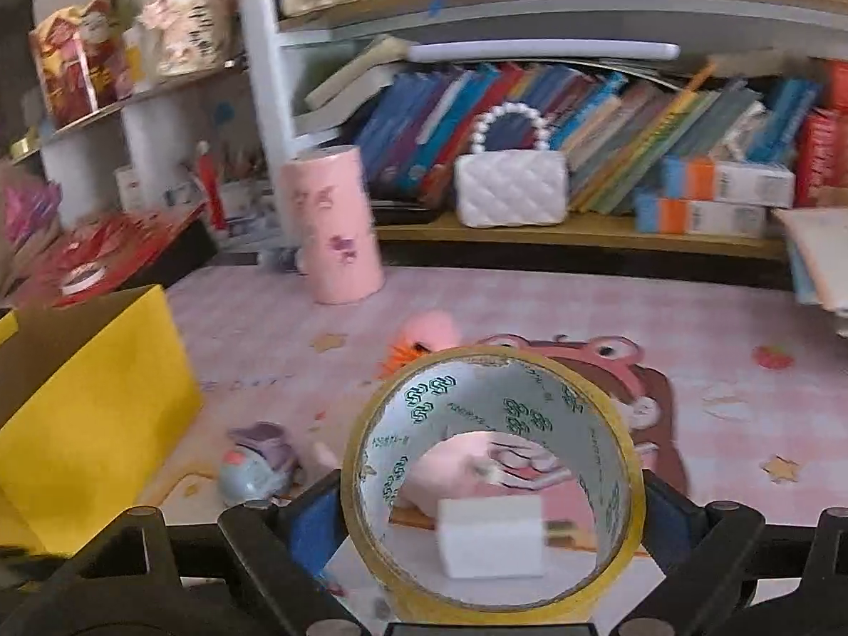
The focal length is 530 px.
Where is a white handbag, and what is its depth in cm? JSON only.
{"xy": [517, 185], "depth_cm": 58.6}
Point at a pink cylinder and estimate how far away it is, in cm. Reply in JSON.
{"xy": [323, 182], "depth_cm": 50.7}
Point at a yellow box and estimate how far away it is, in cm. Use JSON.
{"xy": [63, 411], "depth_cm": 25.6}
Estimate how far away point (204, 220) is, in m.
0.779
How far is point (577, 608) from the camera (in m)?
0.103
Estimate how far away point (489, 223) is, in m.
0.610
